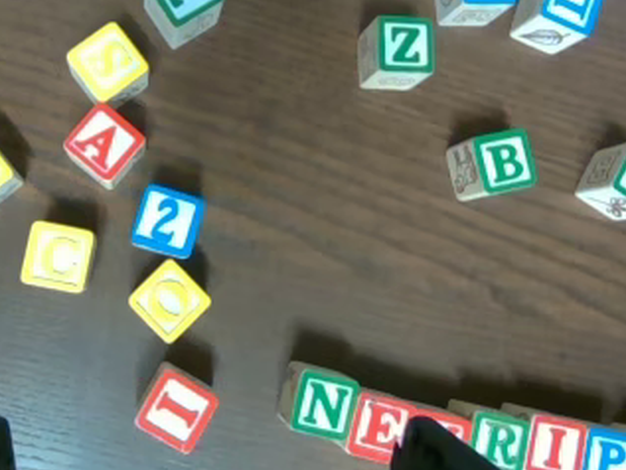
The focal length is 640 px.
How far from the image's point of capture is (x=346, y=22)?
0.366 metres

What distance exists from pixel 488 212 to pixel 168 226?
0.600 feet

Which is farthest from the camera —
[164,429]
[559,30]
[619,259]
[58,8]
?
[619,259]

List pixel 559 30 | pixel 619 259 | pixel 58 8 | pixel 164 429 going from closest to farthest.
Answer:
pixel 164 429, pixel 58 8, pixel 559 30, pixel 619 259

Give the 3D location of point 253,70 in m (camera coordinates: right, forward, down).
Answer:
(-0.033, 0.349, -0.090)

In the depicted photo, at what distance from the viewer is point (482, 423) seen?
0.338 metres

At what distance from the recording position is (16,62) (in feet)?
1.034

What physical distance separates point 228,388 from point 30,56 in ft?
0.668

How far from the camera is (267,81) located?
351mm

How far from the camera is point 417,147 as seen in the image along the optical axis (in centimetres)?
37.2

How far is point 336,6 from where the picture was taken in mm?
365

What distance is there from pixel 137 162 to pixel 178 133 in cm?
2.7

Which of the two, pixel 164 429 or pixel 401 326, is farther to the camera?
pixel 401 326

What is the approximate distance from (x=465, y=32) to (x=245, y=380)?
23.1 cm

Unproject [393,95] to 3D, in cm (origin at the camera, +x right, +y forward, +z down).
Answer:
(4.3, 37.0, -7.8)

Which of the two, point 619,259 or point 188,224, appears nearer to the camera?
point 188,224

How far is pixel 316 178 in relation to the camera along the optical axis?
0.355m

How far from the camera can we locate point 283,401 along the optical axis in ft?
1.090

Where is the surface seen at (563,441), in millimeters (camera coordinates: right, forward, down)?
(123, 349, 104)

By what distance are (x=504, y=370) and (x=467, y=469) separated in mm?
312

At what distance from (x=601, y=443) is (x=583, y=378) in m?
0.044

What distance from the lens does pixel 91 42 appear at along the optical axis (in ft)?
0.976

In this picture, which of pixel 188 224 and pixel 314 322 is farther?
pixel 314 322
